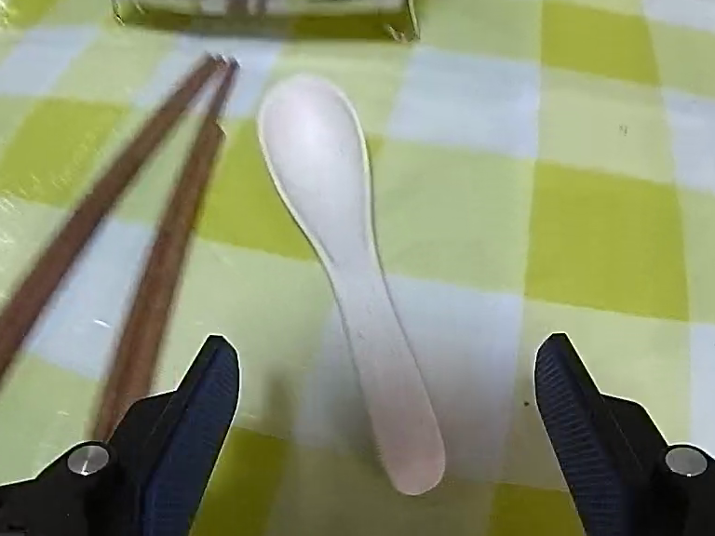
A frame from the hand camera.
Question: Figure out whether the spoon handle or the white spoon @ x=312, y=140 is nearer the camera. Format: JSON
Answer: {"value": "spoon handle"}

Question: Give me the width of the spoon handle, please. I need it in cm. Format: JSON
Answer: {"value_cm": 1.7}

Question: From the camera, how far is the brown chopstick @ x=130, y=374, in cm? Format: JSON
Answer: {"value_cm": 15.5}

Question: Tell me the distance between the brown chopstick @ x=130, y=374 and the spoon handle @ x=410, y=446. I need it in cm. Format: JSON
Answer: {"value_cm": 8.5}

